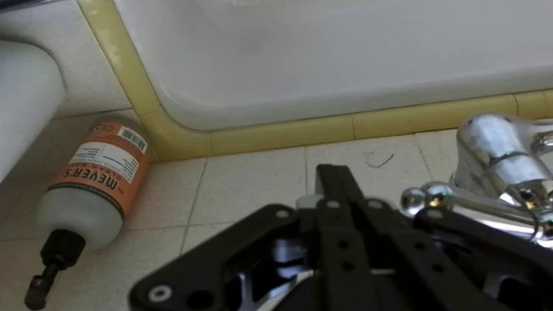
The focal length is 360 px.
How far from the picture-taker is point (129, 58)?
333 millimetres

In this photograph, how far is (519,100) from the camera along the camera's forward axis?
353mm

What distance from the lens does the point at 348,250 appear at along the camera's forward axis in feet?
0.315

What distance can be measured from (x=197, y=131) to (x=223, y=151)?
36 mm

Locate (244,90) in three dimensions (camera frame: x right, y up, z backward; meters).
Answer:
(-0.036, 0.072, -0.399)

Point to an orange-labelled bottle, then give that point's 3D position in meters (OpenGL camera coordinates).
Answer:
(107, 162), at (-0.149, -0.007, -0.314)

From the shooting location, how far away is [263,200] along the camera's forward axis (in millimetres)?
335

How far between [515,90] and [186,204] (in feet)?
1.099

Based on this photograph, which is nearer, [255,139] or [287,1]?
[255,139]

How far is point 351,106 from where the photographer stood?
37.7 centimetres

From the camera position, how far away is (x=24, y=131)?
0.927ft

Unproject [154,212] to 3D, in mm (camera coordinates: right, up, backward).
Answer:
(-118, -56, -349)

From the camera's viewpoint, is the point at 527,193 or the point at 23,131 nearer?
the point at 527,193

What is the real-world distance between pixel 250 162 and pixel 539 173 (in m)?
0.253

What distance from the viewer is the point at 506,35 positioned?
0.370m

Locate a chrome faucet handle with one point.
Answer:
(484,213)

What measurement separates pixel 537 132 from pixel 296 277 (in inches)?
6.46

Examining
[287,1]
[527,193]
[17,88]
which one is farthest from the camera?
[287,1]

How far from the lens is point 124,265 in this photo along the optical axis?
308 millimetres
